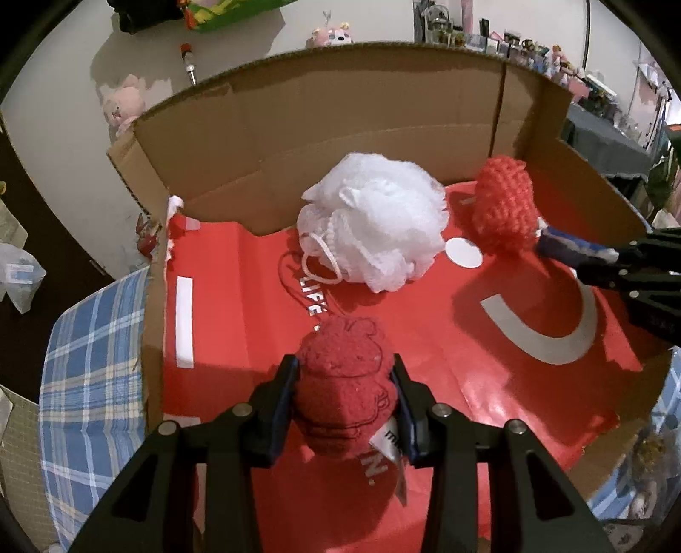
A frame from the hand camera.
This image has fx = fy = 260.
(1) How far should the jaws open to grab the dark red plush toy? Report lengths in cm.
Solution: 3.7
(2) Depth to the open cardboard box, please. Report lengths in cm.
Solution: 14.3
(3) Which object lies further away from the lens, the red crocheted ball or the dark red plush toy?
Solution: red crocheted ball
